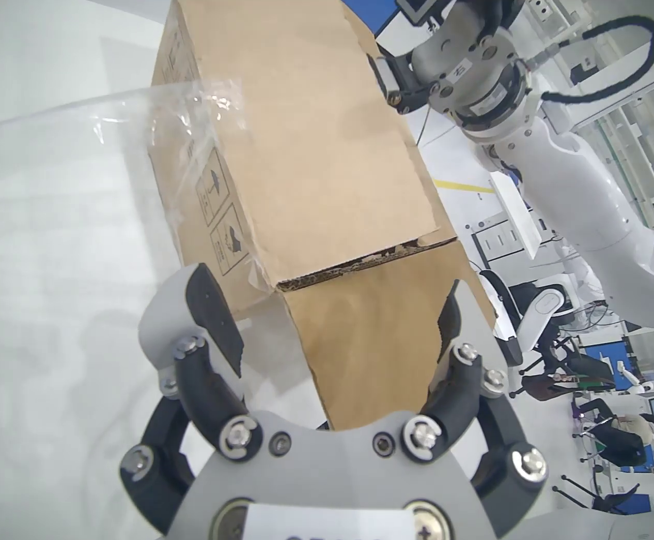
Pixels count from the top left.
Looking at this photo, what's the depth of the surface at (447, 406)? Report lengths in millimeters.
Around 67mm.

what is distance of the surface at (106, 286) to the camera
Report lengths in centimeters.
I'd say 21.8cm.

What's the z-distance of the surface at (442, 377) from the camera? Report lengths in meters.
It's roughly 0.080m from the lens.

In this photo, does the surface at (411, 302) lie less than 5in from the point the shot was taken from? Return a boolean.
False

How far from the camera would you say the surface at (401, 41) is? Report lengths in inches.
It's roughly 101.0in from the lens.

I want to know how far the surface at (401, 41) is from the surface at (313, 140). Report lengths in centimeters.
That's roughly 350.8cm.

